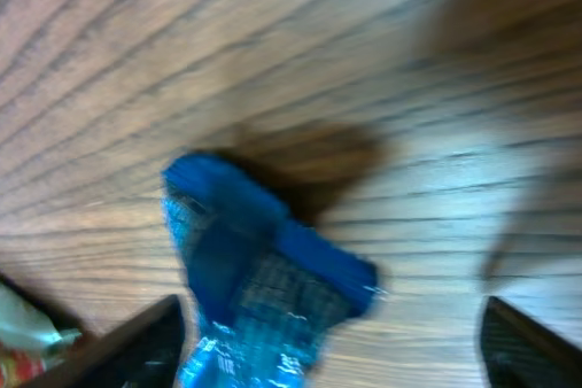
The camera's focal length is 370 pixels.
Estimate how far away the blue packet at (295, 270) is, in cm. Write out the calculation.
True size ~ 4.3 cm
Opposite edges: (186, 270), (374, 270)
Size in pixels = 374 - 186 = 188 px
Distance from the camera = focal length * true size / size in pixels = 370 * 4.3 / 188 = 8.5 cm
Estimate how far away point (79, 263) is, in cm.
17.1
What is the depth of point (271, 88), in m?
0.083
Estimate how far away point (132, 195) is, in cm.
12.5
